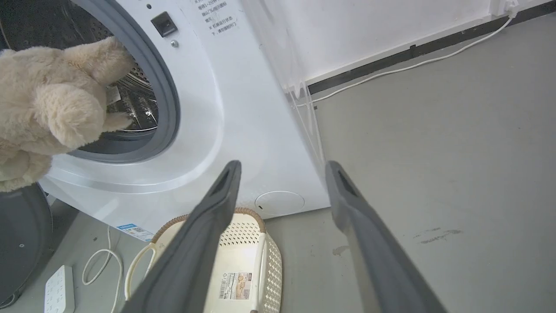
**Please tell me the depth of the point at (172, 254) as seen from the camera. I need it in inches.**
approx. 2.5 inches

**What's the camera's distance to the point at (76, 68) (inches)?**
approx. 10.4 inches

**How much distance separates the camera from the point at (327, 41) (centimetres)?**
approx. 73.9 centimetres

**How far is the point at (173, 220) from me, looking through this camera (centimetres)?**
approx. 50.5 centimetres

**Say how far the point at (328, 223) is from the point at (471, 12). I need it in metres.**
approx. 0.828 metres

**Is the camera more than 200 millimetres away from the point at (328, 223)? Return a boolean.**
true

